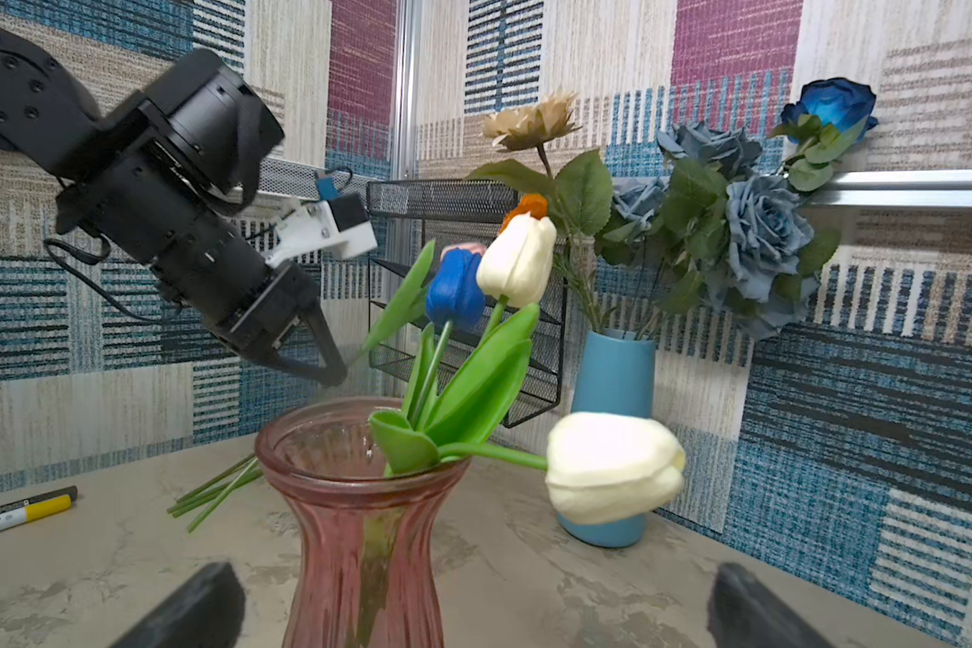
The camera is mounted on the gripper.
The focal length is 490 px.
(1) How far does the blue vase at (612, 373) sit from the gripper fingertips, in cm? Round it. Digits only.
Solution: 44
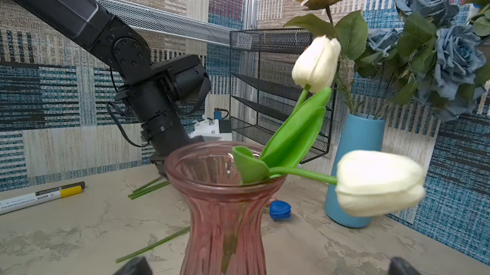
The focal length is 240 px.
(2) How far does the vase at (224, 240) sit from the gripper fingertips, in cm? Round it. Digits only.
Solution: 10
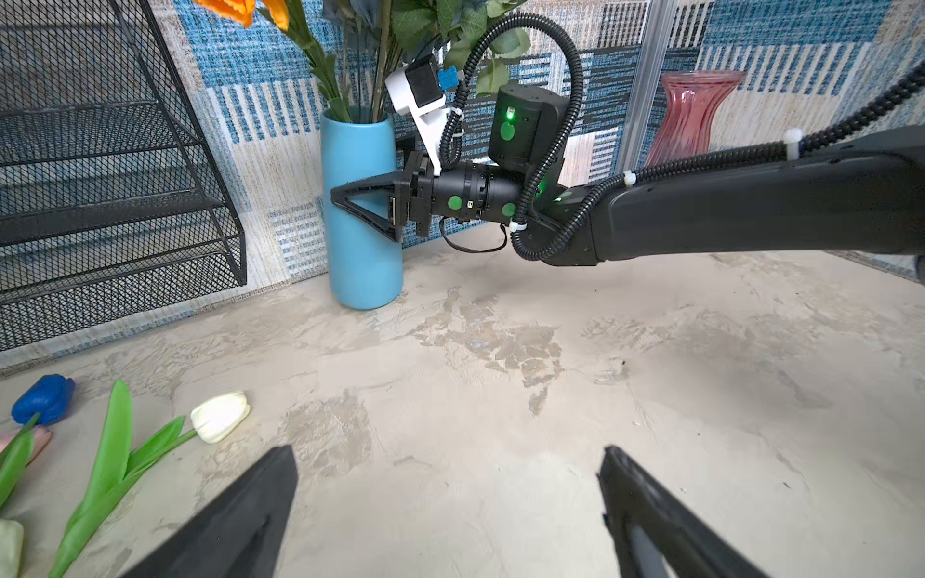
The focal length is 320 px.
(3) How far does the blue vase at (360, 270) sit from the gripper fingertips, in cm? Round it. Digits only.
Solution: 31
